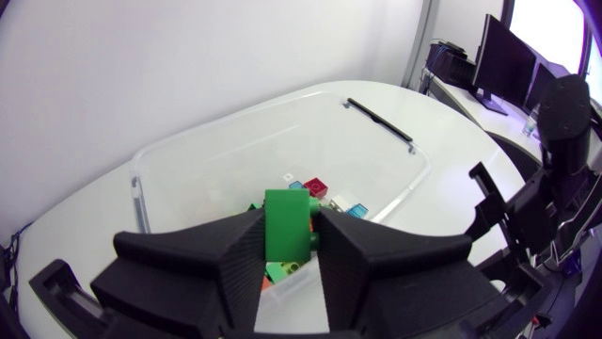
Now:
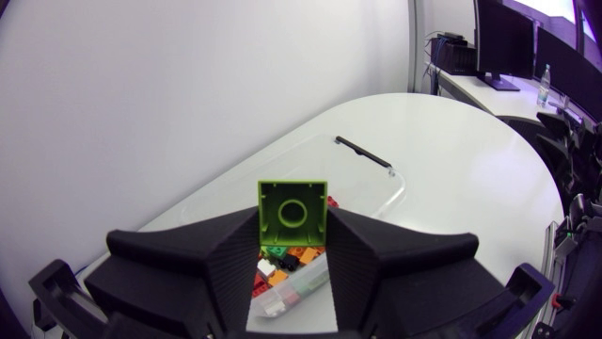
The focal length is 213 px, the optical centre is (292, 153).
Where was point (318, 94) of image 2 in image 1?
[312, 65]
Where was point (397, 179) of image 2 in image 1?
[420, 158]
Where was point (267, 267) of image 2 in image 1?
hidden
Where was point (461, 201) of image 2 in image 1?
[452, 203]
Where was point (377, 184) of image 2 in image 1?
[394, 161]
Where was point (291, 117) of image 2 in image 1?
[279, 81]
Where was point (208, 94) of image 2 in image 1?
[196, 34]
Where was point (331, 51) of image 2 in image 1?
[335, 25]
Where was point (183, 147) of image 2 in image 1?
[155, 89]
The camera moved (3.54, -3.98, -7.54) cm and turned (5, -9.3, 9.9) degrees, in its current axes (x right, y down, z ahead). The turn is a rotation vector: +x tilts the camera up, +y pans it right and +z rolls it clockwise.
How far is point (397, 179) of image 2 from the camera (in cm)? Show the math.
In image 1: (420, 158)
Lens distortion: too large to triangulate
Estimated depth ≈ 25.8 cm
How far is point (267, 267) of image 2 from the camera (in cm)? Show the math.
In image 1: hidden, so can't triangulate
Estimated depth ≈ 32.9 cm
